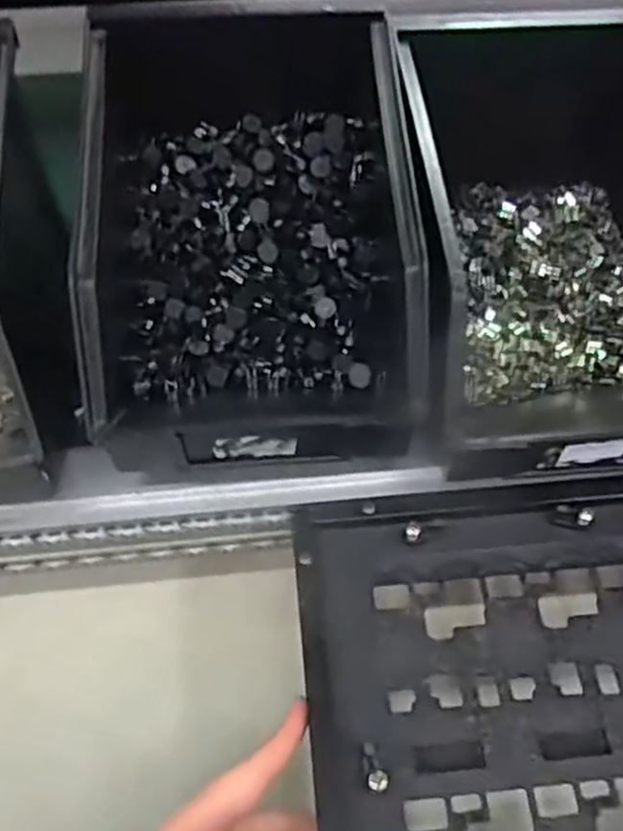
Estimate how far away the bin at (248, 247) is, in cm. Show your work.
Endpoints: (248, 14), (248, 478)
Real span ≈ 23.7 cm
Span in the image = 478 − 14 = 464 px
Focal length ≈ 760 px
Depth = focal length × real span ÷ span in the image = 760 × 23.7 ÷ 464 = 38.8 cm
